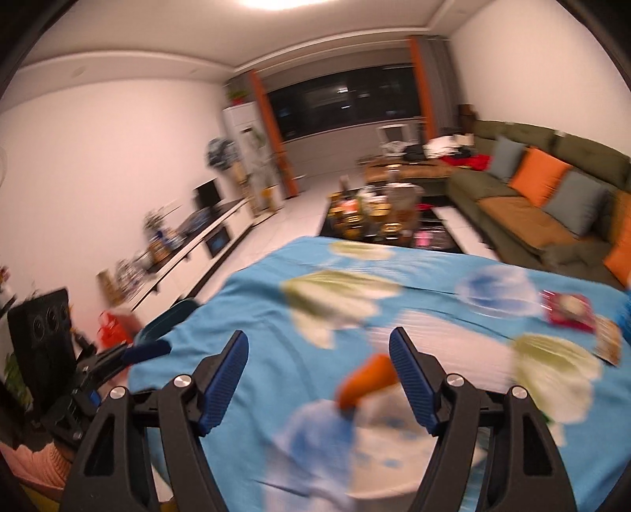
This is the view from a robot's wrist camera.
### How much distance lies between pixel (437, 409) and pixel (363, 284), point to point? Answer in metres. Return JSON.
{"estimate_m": 0.27}

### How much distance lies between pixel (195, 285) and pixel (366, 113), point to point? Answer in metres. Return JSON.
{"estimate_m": 4.10}

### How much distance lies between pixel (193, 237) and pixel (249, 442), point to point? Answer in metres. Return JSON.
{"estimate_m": 2.19}

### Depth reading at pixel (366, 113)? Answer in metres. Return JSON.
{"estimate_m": 3.75}

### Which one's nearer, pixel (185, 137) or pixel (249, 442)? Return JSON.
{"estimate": "pixel (249, 442)"}

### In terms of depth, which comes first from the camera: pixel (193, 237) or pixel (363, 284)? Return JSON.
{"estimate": "pixel (363, 284)"}

